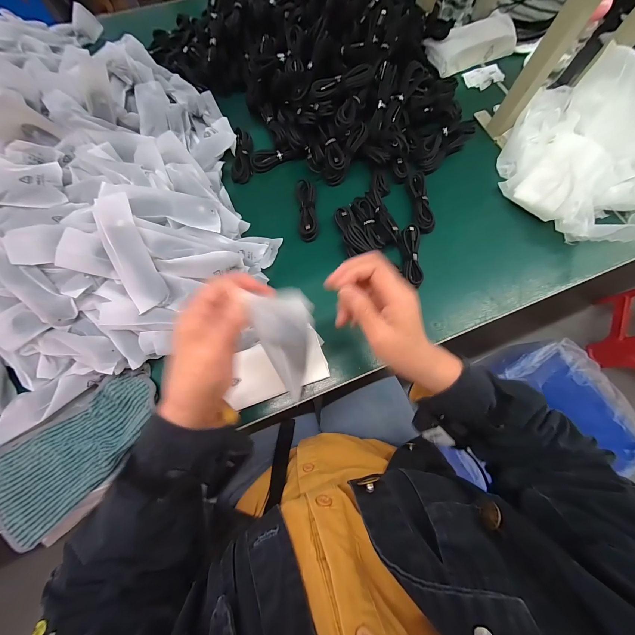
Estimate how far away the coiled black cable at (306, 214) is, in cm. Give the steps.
Endpoints: (304, 179), (309, 242)
True size ~ 10.9 cm
Size in the image = sqrt((309 - 304)**2 + (242 - 179)**2) = 63 px
Focal length ~ 270 px
Distance from the camera = focal length * true size / size in the image = 270 * 10.9 / 63 = 46.7 cm
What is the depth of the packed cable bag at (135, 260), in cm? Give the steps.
Endpoints: (102, 196), (153, 308)
True size ~ 15.8 cm
Size in the image = sqrt((153 - 102)**2 + (308 - 196)**2) = 123 px
Distance from the camera = focal length * true size / size in the image = 270 * 15.8 / 123 = 34.7 cm
